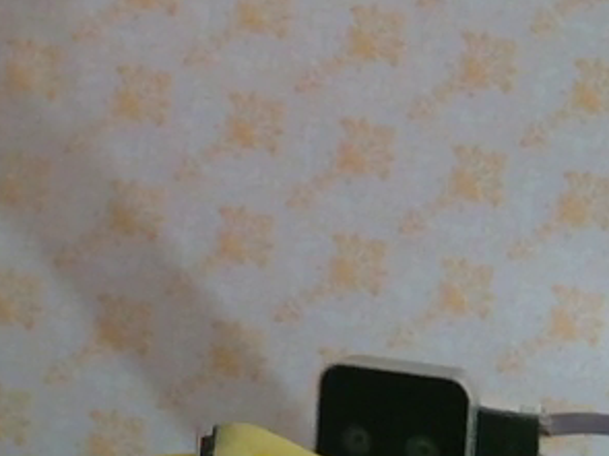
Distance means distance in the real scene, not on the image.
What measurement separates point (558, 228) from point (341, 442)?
1.677 ft

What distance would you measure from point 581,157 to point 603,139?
2.4 centimetres

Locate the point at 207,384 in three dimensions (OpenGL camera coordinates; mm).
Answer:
(-81, -128, -669)

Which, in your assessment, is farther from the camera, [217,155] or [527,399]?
[527,399]

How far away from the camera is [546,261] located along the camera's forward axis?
2.314 feet

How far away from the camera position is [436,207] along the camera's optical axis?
0.69 metres

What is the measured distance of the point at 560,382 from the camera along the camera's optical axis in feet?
2.34

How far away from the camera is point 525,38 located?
692 millimetres

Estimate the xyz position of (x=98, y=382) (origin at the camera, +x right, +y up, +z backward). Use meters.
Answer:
(-0.168, -0.126, -0.654)

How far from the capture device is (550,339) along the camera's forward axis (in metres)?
0.71

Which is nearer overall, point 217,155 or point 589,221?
point 217,155

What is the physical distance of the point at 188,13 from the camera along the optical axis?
0.65 m

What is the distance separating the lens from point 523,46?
27.25 inches

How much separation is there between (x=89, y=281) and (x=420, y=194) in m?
0.28

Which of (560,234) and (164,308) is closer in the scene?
(164,308)

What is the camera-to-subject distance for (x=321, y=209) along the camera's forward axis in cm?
67.6

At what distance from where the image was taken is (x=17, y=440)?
0.65 metres

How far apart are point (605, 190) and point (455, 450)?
530 mm

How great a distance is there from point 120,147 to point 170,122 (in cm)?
4.5

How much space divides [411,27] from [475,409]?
0.50 metres

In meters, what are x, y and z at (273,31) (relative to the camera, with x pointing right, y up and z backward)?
(-0.026, 0.162, -0.663)
